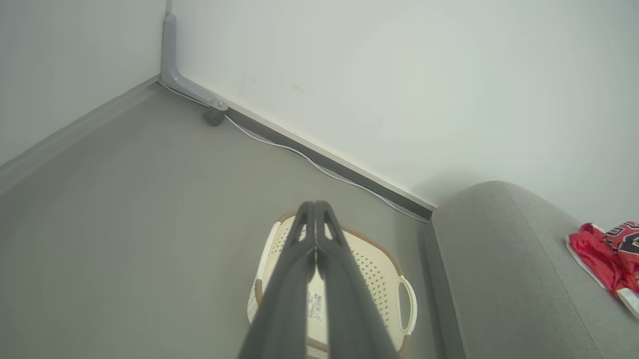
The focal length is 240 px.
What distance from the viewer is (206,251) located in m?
0.524

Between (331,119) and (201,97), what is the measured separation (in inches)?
16.23

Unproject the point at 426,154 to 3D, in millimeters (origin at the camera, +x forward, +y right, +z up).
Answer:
(824, 353, 119)

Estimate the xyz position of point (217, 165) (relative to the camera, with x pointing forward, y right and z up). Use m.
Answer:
(0.692, -0.296, 0.070)

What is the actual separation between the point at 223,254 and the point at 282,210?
0.208 meters

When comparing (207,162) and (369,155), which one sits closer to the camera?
(207,162)

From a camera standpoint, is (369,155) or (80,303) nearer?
(80,303)

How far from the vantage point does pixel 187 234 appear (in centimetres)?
53.0

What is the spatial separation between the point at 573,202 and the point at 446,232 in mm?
559

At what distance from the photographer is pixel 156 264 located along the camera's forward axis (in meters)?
0.464

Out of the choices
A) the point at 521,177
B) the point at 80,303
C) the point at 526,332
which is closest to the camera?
the point at 80,303

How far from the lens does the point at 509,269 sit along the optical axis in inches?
19.93

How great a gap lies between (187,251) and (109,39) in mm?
478

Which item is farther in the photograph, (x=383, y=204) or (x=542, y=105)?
(x=383, y=204)

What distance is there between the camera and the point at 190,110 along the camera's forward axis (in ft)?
2.591

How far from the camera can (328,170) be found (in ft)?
2.987

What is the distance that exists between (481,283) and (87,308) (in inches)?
30.26

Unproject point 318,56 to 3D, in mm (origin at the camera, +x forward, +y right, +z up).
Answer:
(668, -10, 370)

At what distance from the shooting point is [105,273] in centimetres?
41.6

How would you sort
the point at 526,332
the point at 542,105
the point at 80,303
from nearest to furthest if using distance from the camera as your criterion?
the point at 80,303 < the point at 526,332 < the point at 542,105

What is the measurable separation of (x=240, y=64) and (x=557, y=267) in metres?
0.917

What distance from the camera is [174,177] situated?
1.991 ft

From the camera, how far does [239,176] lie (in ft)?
2.298
